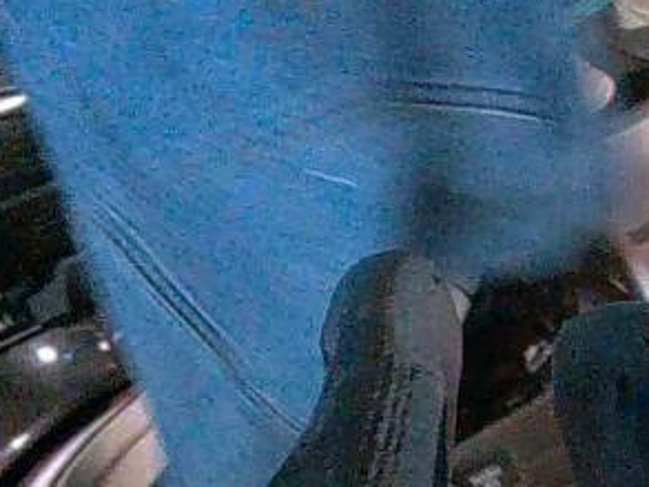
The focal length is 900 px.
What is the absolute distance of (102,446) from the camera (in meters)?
0.80

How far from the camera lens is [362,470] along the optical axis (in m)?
0.07

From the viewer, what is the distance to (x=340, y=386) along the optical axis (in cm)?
7.6

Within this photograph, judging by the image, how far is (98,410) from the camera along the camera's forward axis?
0.80 metres

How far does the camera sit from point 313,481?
66mm

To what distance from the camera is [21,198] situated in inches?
29.25

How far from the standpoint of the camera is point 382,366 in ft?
0.26
